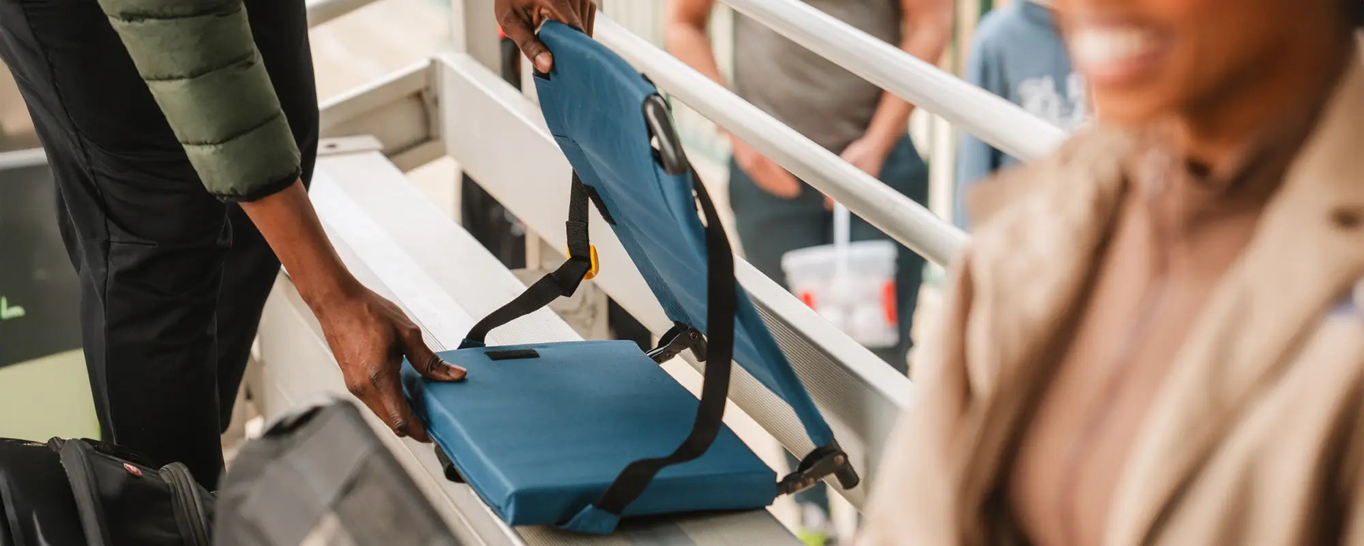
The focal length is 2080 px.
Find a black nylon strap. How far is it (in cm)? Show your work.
Position in the image: (712, 366)
Opposite edges: (619, 513), (704, 185)
Size in the image = √((704 - 619)² + (513 - 185)²) = 339 px
Physical size ≈ 30.3 cm
Distance from the camera = focal length · physical size / size in the image = 2080 · 30.3 / 339 = 185.9 cm
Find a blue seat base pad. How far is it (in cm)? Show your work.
Position in the image: (577, 431)
Opposite edges: (408, 393), (773, 472)
Size in the image = √((773 - 408)² + (472 - 393)²) = 373 px
Physical size ≈ 36.0 cm
Distance from the camera = focal length · physical size / size in the image = 2080 · 36.0 / 373 = 200.8 cm
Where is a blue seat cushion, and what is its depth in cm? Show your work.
Position in the image: (649, 202)
Opposite edges: (543, 26), (817, 443)
Size in the image = √((817 - 543)² + (443 - 26)²) = 499 px
Physical size ≈ 47.2 cm
Distance from the camera = focal length · physical size / size in the image = 2080 · 47.2 / 499 = 196.7 cm
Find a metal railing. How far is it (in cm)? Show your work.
Position in the image: (790, 149)
Opposite edges: (596, 26), (956, 252)
Size in the image = √((956 - 596)² + (252 - 26)²) = 425 px
Physical size ≈ 43.7 cm
Distance from the camera = focal length · physical size / size in the image = 2080 · 43.7 / 425 = 213.9 cm
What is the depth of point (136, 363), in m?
2.33
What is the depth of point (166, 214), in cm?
224.4
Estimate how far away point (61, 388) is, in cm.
295.3
